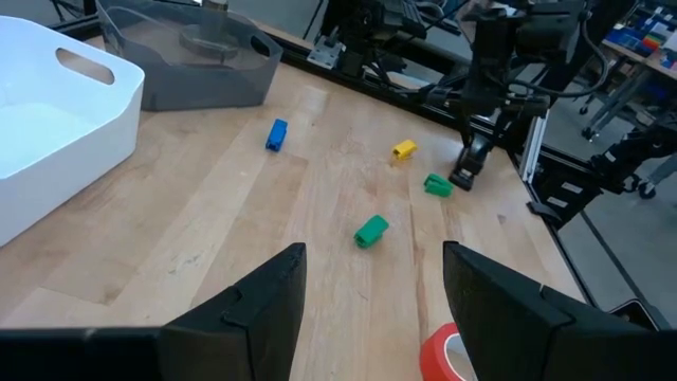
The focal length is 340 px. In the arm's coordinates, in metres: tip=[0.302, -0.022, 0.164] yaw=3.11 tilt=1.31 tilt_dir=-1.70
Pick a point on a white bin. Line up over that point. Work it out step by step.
White bin: at (69, 115)
Spot straight below the gripper: below the picture
Gap right in the picture ≈ -0.252 m
Gap up in the picture ≈ 0.246 m
Picture right, in the arm's axes = (cos(yaw), sin(yaw)) = (cos(3.11), sin(3.11)) = (-1.000, 0.032)
Picture up, in the arm's axes = (-sin(yaw), cos(yaw)) = (-0.032, -1.000)
Move = gap right × picture right + gap up × picture up = -0.252 × (-1.000, 0.032) + 0.246 × (-0.032, -1.000) = (0.244, -0.254) m
Goal = tip + move = (0.302, -0.022) + (0.244, -0.254) = (0.546, -0.276) m
Length of the move = √(0.244² + (-0.254)²) = 0.352 m
Lined up before moving (within 0.02 m)? 0.352 ≥ 0.02, so no
